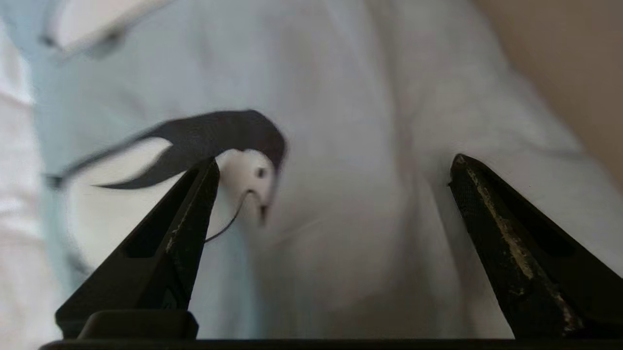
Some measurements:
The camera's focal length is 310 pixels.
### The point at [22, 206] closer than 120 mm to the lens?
no

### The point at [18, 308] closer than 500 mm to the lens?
yes

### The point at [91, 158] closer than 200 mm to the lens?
yes

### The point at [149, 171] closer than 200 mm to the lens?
yes

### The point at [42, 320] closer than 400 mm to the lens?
yes

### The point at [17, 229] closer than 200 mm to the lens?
no

